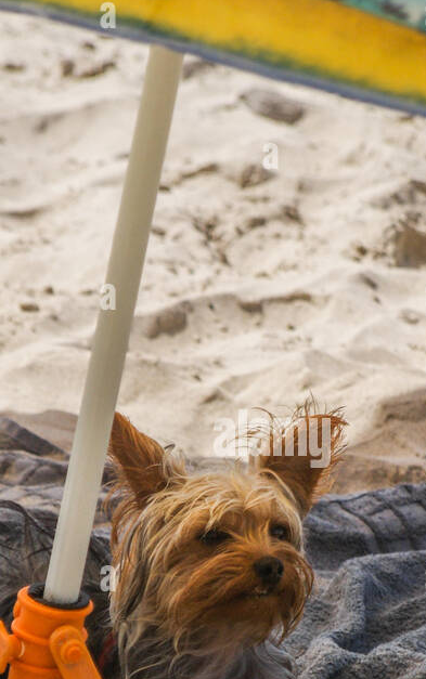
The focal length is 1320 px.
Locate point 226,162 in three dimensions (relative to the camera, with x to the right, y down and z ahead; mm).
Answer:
(84, -1079, 8282)

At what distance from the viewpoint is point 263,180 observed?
8172 millimetres

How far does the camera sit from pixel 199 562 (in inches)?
127

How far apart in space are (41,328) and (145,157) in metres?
4.41

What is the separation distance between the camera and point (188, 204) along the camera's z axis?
313 inches

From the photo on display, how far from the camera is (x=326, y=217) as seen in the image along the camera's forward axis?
784cm

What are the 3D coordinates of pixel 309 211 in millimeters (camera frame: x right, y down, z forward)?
(574, -752, 7912)

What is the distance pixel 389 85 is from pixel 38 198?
650 cm

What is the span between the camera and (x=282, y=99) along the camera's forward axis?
8961 mm

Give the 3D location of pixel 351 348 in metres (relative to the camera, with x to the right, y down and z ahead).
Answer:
(0.70, 0.04, 6.63)

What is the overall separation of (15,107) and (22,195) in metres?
1.01

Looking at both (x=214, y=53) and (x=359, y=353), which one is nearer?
(x=214, y=53)

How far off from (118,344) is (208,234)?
516 centimetres

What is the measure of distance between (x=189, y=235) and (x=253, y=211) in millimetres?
477

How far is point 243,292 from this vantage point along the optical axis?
716 cm

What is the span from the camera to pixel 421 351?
6.78 meters

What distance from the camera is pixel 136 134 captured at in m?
2.62

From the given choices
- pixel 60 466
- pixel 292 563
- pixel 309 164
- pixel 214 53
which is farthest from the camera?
pixel 309 164

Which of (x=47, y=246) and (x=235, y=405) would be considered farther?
(x=47, y=246)

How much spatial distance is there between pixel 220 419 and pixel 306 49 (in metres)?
4.40

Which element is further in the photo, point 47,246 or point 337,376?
point 47,246

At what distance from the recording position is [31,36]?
9.70 meters

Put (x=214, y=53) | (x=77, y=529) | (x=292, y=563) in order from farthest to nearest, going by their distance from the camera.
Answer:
(x=292, y=563)
(x=77, y=529)
(x=214, y=53)
